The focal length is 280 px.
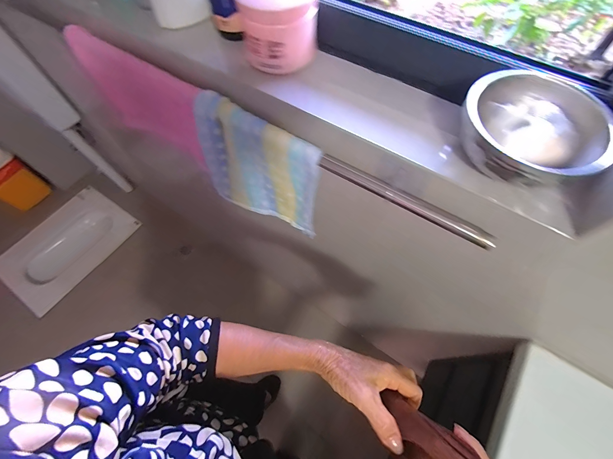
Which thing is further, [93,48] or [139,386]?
[93,48]

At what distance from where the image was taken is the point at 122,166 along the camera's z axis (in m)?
1.574

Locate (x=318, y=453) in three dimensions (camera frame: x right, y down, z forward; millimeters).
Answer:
(47, 840, 1053)

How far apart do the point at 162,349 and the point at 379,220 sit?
534 mm

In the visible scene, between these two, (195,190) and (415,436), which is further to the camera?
(195,190)

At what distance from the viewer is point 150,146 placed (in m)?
1.600

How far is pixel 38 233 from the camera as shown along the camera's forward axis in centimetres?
145.9

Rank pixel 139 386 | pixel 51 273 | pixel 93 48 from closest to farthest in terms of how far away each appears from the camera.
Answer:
pixel 139 386 < pixel 93 48 < pixel 51 273

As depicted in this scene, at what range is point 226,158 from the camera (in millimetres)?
501

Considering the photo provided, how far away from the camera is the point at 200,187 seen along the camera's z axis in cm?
171.8

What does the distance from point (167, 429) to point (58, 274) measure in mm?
1566

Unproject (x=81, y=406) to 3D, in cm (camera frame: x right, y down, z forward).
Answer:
(-14.9, 11.8, 18.6)

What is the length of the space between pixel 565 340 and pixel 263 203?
21.96 inches

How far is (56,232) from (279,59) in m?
1.716

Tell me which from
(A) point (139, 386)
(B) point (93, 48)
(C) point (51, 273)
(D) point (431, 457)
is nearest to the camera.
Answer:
(A) point (139, 386)

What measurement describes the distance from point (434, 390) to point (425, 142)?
67.0 centimetres

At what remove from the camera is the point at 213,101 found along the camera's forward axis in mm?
415

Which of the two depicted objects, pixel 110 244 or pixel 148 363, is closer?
pixel 148 363

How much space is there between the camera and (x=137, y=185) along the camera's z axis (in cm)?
162.4

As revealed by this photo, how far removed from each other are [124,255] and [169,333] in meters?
1.368

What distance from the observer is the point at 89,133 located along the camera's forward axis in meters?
1.329

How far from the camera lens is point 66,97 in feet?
3.986

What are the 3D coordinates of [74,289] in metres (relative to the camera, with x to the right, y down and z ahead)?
(-1.118, 0.291, 1.356)
